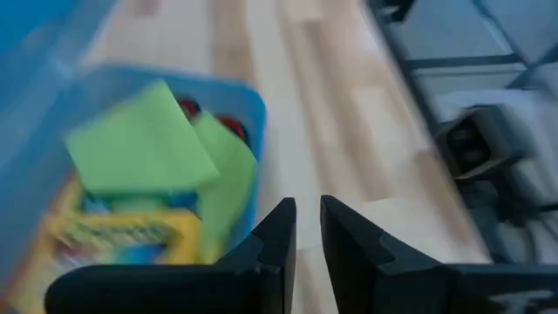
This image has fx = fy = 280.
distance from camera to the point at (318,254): 18.4 cm.
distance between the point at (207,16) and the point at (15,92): 17.1 cm.
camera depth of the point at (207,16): 27.6 cm.
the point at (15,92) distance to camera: 21.4 cm.
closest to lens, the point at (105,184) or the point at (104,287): The point at (104,287).
